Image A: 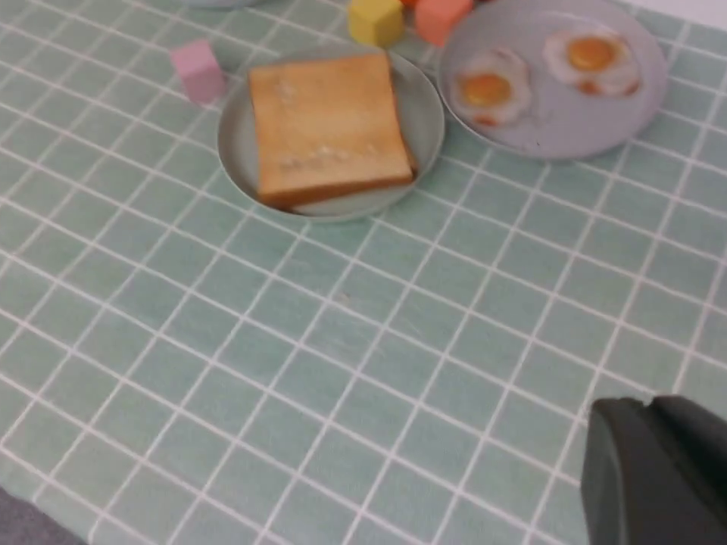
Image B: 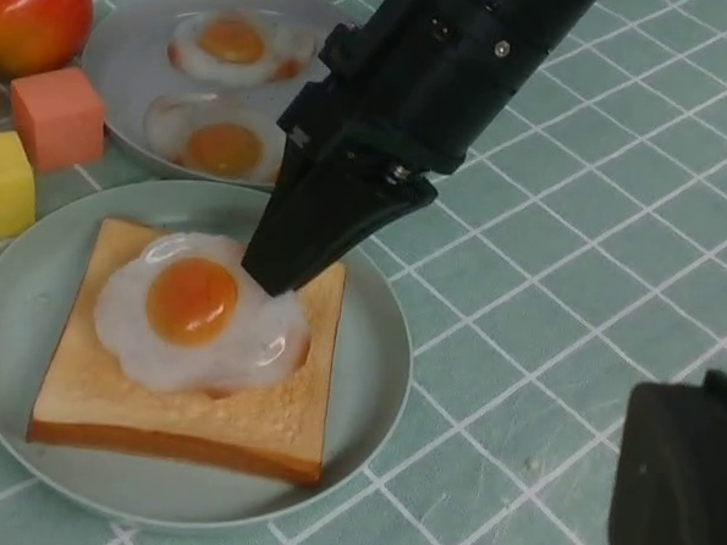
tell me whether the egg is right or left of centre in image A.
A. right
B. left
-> A.
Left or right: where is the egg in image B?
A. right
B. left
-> B.
